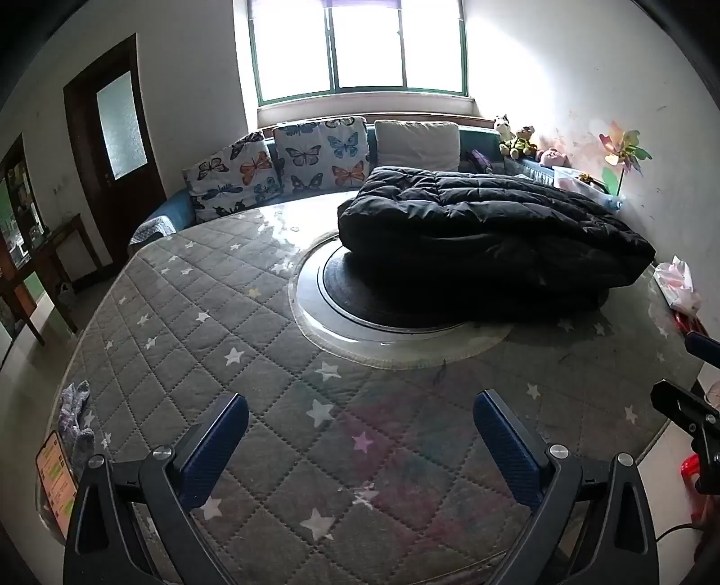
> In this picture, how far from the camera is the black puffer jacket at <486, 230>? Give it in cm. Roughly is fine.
about 29 cm
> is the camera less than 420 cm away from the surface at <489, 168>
yes
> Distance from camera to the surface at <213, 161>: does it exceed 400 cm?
no
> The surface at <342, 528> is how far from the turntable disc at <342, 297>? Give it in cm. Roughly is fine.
about 25 cm
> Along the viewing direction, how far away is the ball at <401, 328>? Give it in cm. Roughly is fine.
I can't find the ball in this picture.
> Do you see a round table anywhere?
yes
